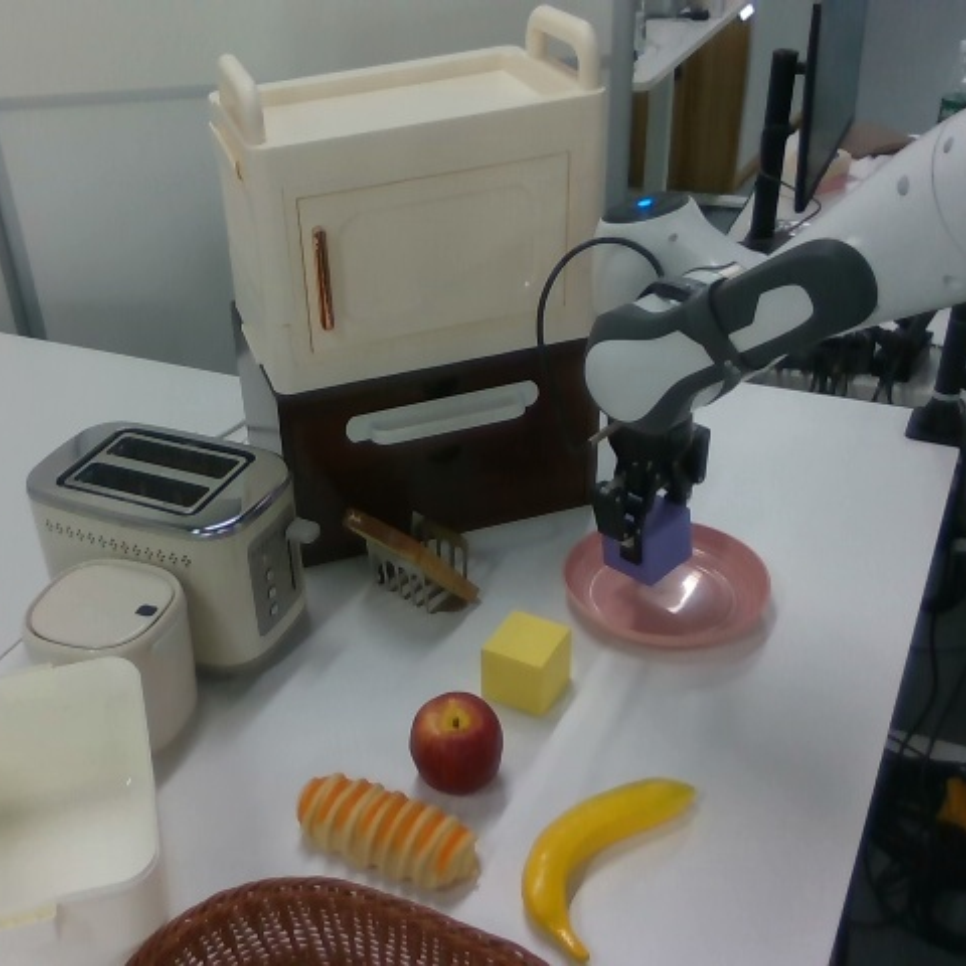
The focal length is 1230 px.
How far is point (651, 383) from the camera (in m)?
0.894
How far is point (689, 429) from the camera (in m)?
1.091
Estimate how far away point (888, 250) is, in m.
0.739
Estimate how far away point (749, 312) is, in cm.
80.7
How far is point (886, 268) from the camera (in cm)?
74.3
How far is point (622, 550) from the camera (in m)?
1.166
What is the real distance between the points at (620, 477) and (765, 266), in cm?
35.3
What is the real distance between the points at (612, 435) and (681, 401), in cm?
21.9
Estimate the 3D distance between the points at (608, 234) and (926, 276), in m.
0.296
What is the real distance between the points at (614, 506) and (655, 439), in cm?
7.1
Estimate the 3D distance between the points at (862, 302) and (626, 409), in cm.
20.4
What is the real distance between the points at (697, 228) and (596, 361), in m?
0.143
